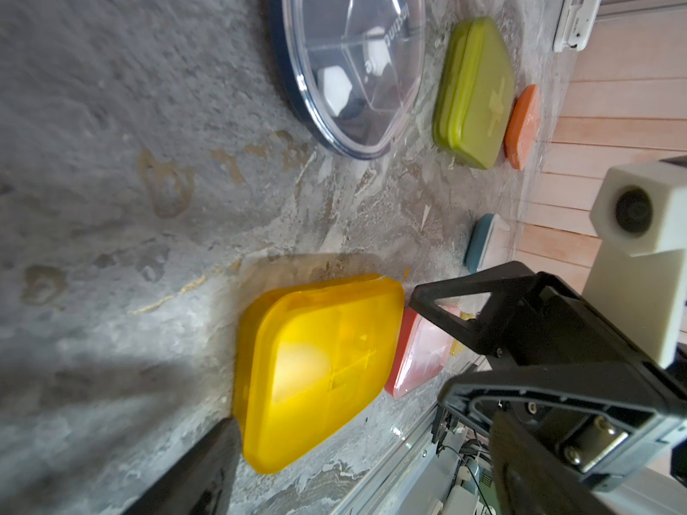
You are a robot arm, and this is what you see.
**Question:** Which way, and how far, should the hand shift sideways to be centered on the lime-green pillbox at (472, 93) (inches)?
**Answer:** Laterally, the lime-green pillbox at (472, 93) lies away from the gripper tips by 2.5 inches right.

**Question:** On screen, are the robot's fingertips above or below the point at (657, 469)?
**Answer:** In the shot, the robot's fingertips are above the point at (657, 469).

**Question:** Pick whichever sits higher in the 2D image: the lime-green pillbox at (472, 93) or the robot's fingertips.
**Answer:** The lime-green pillbox at (472, 93) is higher in the 2D image.

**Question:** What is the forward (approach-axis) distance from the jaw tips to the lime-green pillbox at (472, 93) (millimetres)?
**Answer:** Counting only the direction the gripper points, the lime-green pillbox at (472, 93) is ahead of the jaw tips by 134 millimetres.

